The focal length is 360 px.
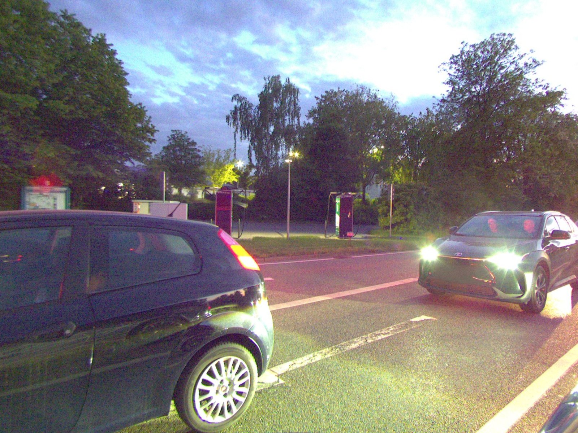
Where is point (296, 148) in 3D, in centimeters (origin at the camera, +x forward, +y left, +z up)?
(3323, -71, 607)

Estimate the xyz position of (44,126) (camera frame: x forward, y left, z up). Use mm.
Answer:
(19072, 12813, 4539)

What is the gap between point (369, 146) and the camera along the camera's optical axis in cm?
4379

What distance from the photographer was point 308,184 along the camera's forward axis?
3594cm

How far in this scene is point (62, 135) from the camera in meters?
22.1

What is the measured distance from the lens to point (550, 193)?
39.5 meters

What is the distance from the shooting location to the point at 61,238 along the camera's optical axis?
6.95ft

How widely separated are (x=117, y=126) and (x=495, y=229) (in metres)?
19.4

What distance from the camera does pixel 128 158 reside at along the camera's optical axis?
24.0 m

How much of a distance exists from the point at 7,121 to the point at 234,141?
1925 cm

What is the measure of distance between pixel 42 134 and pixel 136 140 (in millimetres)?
5527

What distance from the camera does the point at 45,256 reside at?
205cm

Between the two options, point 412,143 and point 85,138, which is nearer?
point 85,138

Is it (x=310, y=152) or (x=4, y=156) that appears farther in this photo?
(x=310, y=152)

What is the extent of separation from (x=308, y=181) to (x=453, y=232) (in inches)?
1156

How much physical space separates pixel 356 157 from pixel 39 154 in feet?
97.3

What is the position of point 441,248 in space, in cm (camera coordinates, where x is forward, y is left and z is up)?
(612, -263, -53)

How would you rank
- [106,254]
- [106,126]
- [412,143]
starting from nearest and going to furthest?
1. [106,254]
2. [106,126]
3. [412,143]

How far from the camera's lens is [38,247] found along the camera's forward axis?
2.10 meters

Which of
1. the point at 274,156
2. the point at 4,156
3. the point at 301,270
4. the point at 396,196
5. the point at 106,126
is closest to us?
the point at 301,270

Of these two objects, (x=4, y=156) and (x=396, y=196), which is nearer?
(x=4, y=156)

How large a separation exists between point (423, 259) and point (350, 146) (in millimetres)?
30313

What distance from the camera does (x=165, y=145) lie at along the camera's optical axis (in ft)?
152
